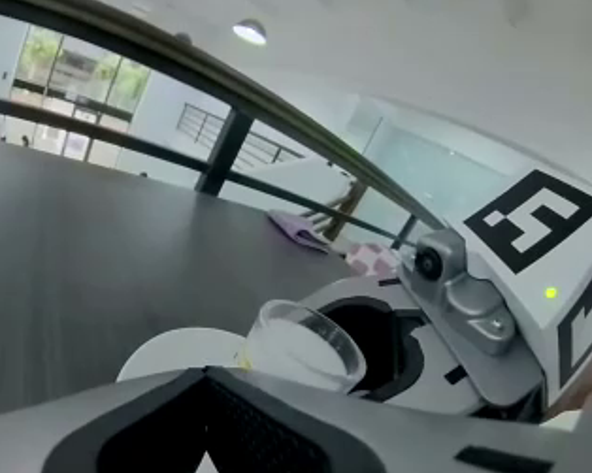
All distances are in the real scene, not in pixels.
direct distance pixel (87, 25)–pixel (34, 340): 0.527m
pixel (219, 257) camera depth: 0.355m
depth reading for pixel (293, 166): 3.368m
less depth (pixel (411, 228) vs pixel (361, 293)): Pixel (361, 293)
